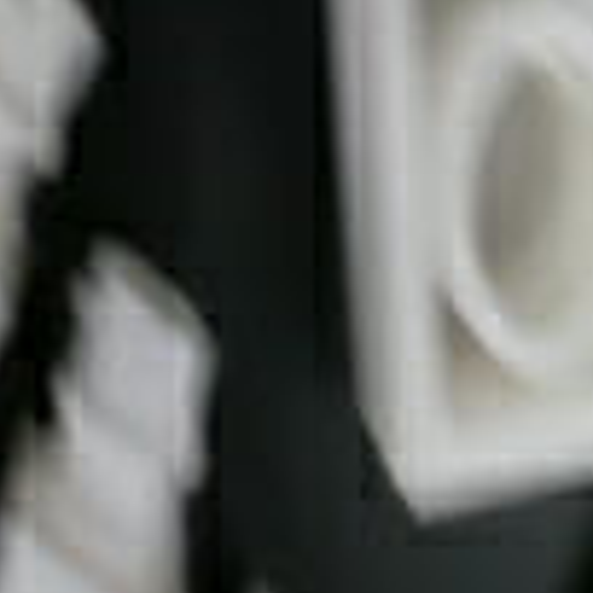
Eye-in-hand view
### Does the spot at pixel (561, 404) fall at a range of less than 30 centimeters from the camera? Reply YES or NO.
YES

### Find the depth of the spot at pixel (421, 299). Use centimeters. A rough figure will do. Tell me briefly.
I'd estimate 15 centimeters.

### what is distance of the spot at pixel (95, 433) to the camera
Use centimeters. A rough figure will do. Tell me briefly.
It's roughly 15 centimeters from the lens.

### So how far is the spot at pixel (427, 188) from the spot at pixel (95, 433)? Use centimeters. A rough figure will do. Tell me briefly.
I get 6 centimeters.

